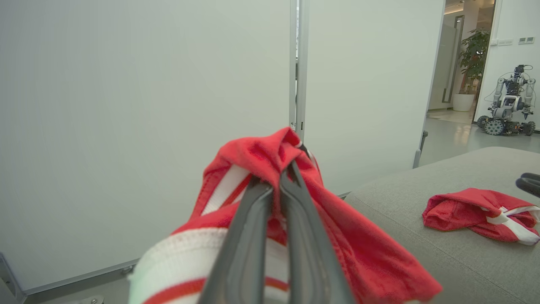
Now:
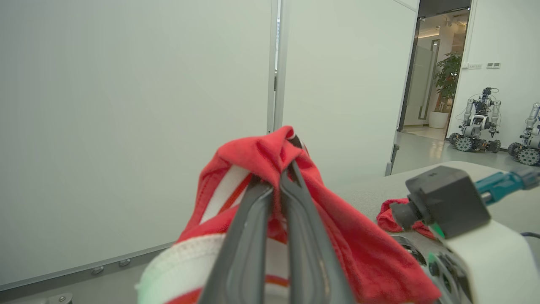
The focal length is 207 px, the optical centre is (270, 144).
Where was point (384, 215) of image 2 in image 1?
[432, 213]
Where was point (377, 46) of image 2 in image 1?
[404, 25]
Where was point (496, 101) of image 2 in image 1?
[530, 79]
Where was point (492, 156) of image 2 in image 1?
[526, 138]
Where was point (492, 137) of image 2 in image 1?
[525, 119]
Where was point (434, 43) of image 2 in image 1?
[458, 19]
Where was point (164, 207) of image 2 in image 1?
[189, 206]
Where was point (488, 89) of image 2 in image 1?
[521, 67]
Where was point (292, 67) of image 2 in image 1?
[314, 53]
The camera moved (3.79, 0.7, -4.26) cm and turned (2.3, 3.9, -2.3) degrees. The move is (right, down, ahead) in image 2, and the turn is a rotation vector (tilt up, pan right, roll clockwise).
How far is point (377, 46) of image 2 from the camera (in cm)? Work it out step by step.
Same point in image 1: (404, 25)
Lens distortion: small
Corrected for the turn = (404, 25) rotated by (-2.3, -3.9, 2.3) degrees = (386, 45)
Disparity in x = 386 - 377 = 9 px, too small to triangulate
Depth by eye ≈ 115.3 cm
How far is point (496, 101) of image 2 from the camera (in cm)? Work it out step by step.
Same point in image 1: (530, 79)
Lens distortion: too large to triangulate
Depth by eye ≈ 291.9 cm
